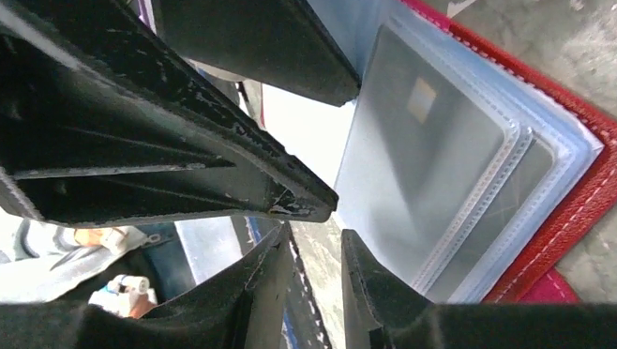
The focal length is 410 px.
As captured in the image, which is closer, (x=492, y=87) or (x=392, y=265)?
(x=492, y=87)

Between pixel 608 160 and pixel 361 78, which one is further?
pixel 361 78

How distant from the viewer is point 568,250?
100 mm

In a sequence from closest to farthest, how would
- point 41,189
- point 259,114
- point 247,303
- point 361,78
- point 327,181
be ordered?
point 247,303 < point 41,189 < point 361,78 < point 327,181 < point 259,114

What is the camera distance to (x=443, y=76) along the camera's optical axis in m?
0.108

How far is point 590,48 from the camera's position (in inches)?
3.29

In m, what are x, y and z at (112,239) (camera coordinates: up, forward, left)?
(-0.153, 0.971, 0.457)

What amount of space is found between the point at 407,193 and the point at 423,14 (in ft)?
0.180

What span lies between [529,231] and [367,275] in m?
0.044

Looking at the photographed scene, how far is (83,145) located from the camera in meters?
0.104

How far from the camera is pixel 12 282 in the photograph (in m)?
0.889

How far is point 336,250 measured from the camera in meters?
0.217

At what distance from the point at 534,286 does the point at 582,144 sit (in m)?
0.045

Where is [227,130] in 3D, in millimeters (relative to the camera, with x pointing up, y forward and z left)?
(10, 97, 19)

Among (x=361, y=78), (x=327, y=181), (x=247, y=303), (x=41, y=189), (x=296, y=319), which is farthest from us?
(x=296, y=319)

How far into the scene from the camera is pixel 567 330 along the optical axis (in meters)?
0.030

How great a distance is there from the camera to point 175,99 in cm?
8.7

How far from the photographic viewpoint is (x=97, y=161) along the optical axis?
0.335 feet

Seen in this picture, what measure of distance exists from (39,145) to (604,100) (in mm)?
130

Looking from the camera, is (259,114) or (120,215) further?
(259,114)

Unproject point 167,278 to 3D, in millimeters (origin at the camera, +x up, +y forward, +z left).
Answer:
(-255, 1010, 345)

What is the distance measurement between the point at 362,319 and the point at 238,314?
23mm

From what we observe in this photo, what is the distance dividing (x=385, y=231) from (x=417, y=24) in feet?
0.236
